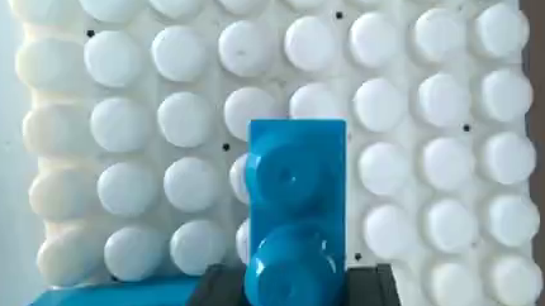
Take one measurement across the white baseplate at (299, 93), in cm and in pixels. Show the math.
True span: about 24.0 cm
Edges: (31, 107), (527, 82)
Span in the image = sqrt((527 - 31)^2 + (107 - 82)^2) = 497 px
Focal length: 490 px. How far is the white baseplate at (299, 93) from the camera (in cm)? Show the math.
Depth = focal length * true span / span in the image = 490 * 24.0 / 497 = 23.7 cm
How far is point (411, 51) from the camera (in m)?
0.242
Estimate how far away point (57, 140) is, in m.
0.230
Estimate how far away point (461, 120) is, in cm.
24.4
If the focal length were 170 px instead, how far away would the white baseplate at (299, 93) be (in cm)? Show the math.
Depth = focal length * true span / span in the image = 170 * 24.0 / 497 = 8.2 cm
